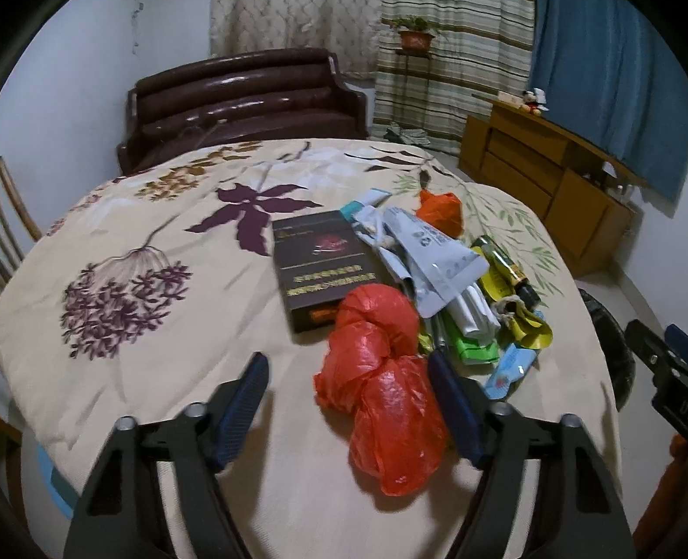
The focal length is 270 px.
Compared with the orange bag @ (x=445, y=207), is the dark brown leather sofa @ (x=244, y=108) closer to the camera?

No

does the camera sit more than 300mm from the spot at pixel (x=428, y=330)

No

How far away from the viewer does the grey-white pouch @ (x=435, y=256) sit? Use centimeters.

13.7cm

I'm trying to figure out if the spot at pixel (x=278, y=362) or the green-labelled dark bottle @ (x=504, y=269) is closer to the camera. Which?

The spot at pixel (x=278, y=362)

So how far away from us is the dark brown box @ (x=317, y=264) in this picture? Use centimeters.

16.1cm

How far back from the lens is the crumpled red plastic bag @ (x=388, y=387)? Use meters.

0.087m

